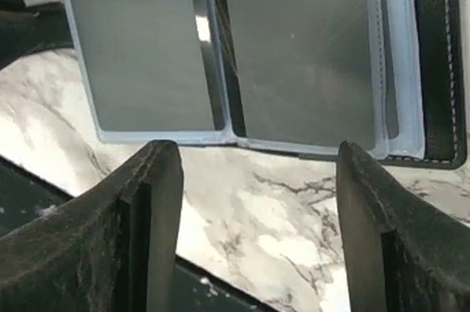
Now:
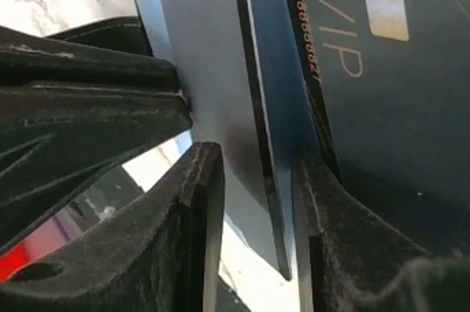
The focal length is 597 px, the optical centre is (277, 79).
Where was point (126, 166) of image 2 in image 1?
[3, 150]
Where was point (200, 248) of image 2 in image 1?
on the gripper
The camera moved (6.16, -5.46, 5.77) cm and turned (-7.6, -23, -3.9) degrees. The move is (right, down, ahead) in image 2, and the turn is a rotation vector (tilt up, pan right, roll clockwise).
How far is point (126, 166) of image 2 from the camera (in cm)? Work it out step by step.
In image 1: (3, 150)
Lens distortion: small
Corrected for the turn = (3, 150) rotated by (7.6, 23, 3.9) degrees = (259, 57)
Disparity in x = 259 − 126 = 133 px
Pixels from centre = 259 − 277 = -18 px
Depth = (focal length × move right − pixels from centre × move ahead) / disparity = (597 × 6.16 − (-18) × 5.77) / 133 = (3677.52 − (-103.86)) / 133 = 3781.38 / 133 = 28.4 cm
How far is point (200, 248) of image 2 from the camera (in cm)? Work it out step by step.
In image 1: it moves with the camera, so can't triangulate
Depth ≈ 10.8 cm
